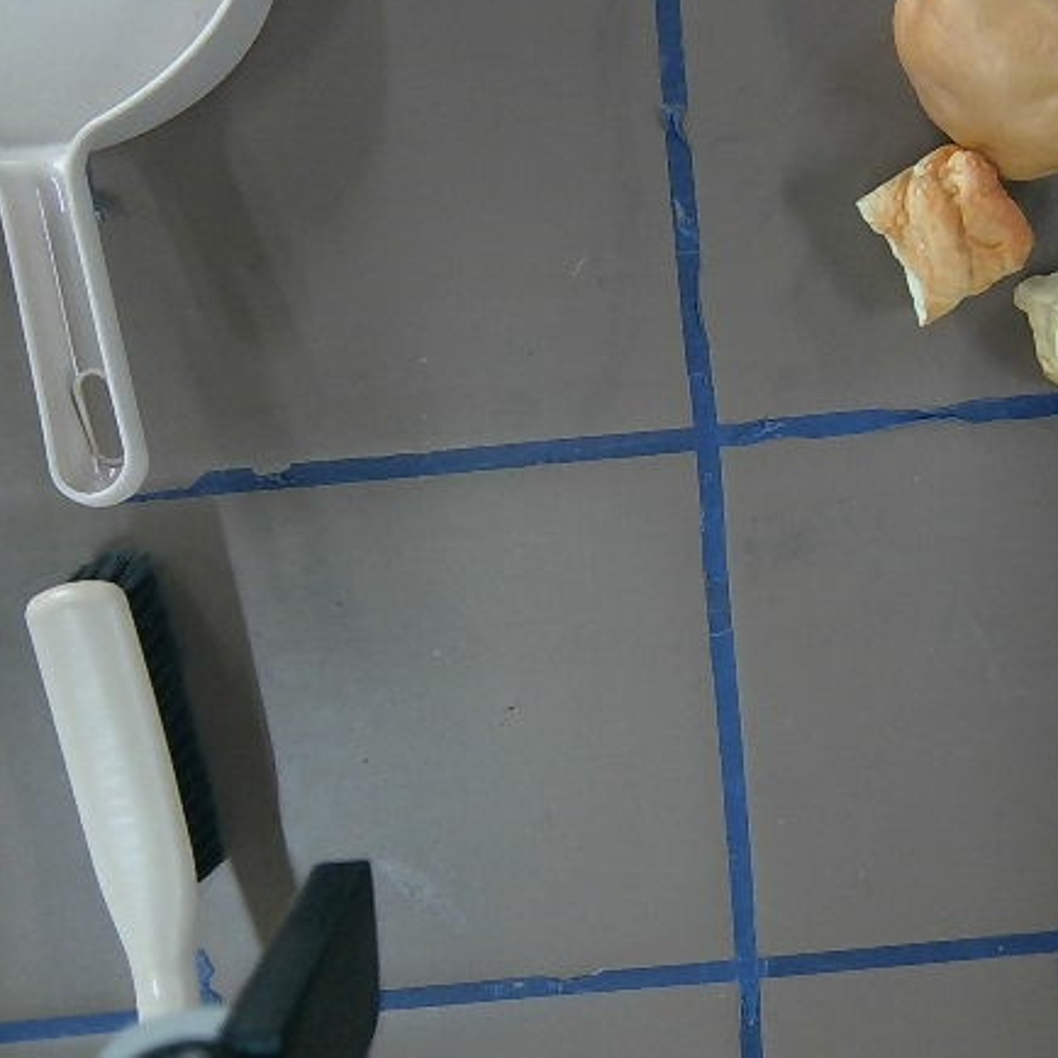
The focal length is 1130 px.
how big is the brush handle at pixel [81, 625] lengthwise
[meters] close to 0.176m
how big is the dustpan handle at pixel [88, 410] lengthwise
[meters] close to 0.127m
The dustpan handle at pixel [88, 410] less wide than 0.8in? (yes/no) No
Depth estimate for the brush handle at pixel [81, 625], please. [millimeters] About 436mm.
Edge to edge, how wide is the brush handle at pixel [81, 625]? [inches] Approximately 1.4in.
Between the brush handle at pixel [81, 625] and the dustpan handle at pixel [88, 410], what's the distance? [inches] Best guess: 3.4in.
